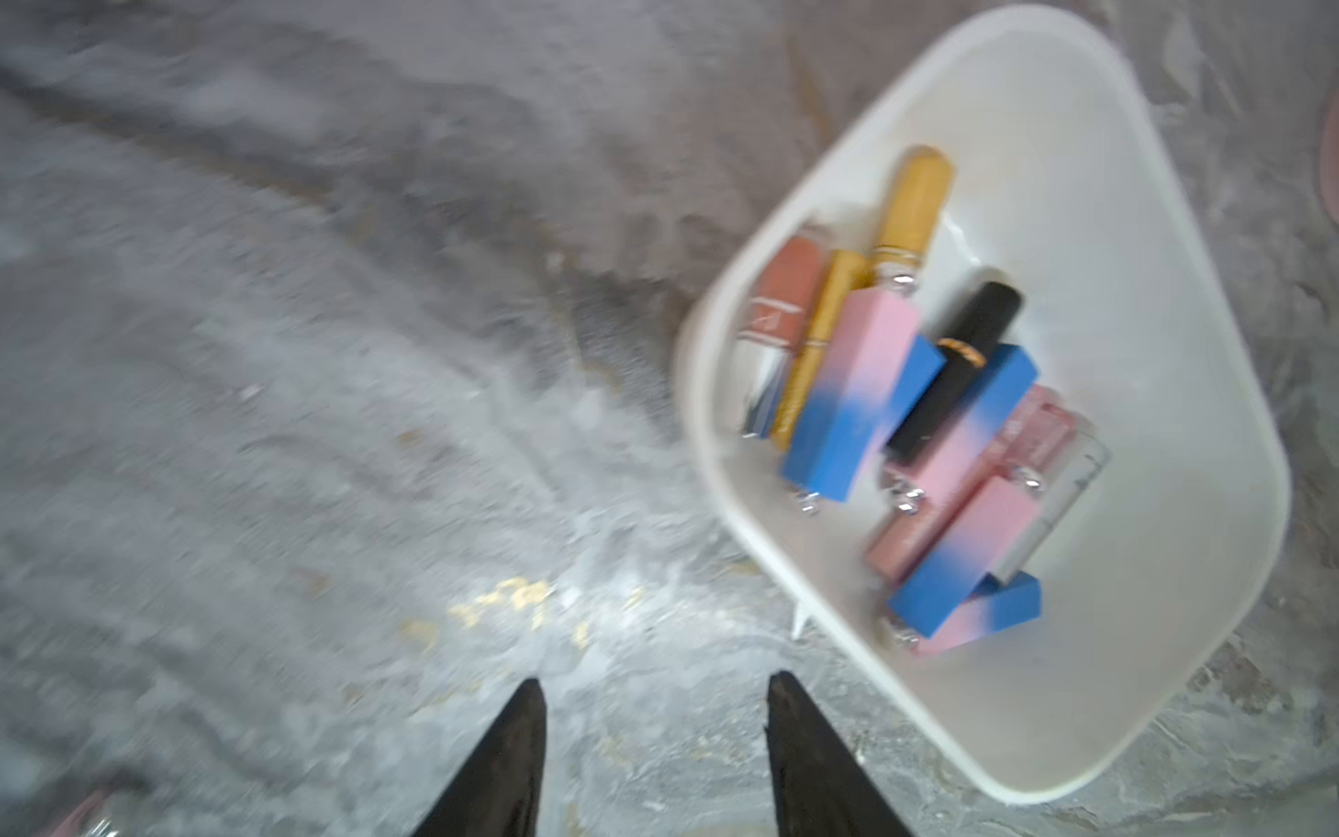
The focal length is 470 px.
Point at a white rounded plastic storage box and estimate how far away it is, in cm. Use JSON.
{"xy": [1067, 207], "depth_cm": 17.4}
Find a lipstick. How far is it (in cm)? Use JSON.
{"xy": [969, 341], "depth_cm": 19.4}
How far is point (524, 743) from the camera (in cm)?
7.7
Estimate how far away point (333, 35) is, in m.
0.144
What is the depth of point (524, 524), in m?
0.185
